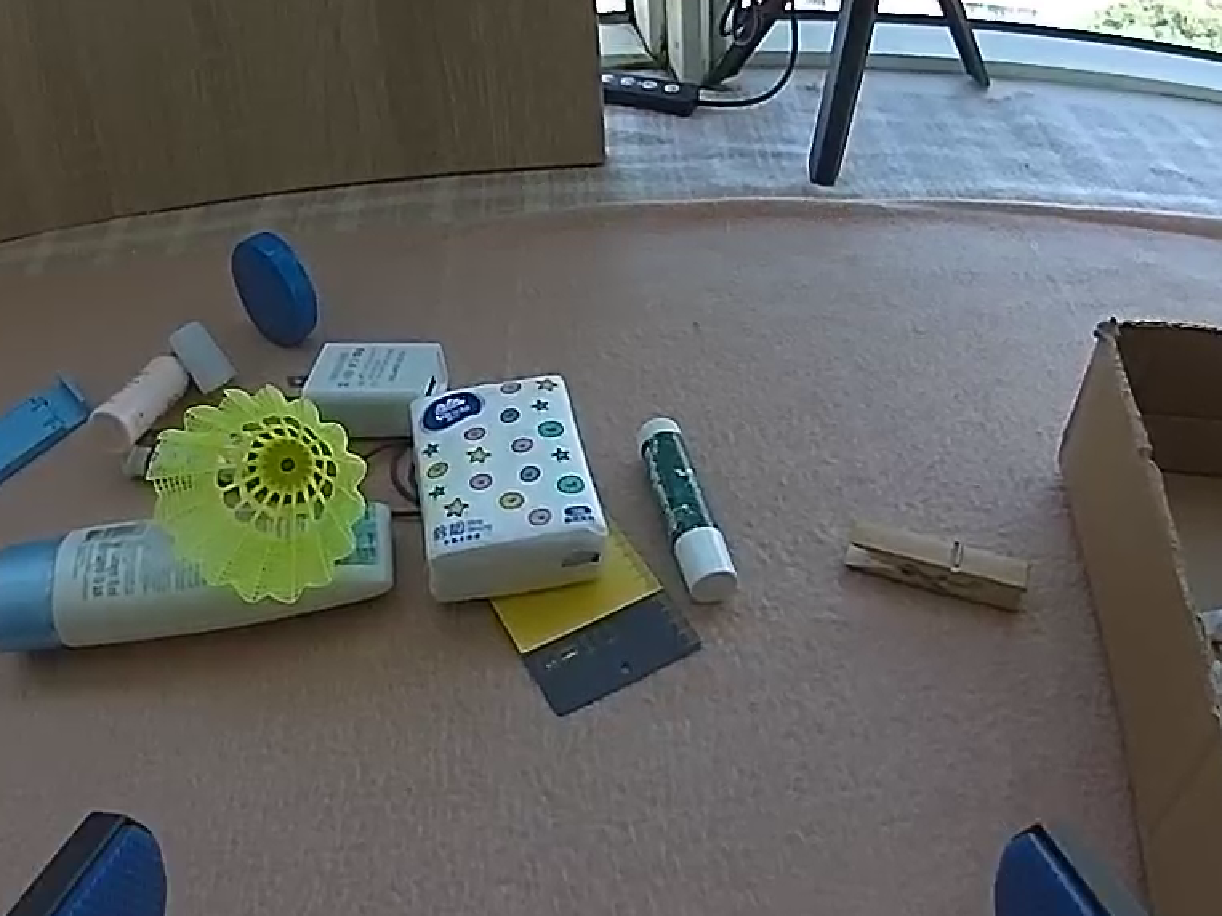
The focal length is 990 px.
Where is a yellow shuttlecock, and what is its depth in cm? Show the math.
Position in the image: (253, 479)
Edge pixels: (198, 568), (317, 415)
Span in the image = sqrt((317 - 198)^2 + (568 - 415)^2) = 194 px
Real span ≈ 5.7 cm
Distance from the camera = focal length * real span / span in the image = 990 * 5.7 / 194 = 29.1 cm
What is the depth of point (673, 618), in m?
0.303
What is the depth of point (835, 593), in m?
0.305
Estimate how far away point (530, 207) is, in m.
0.474
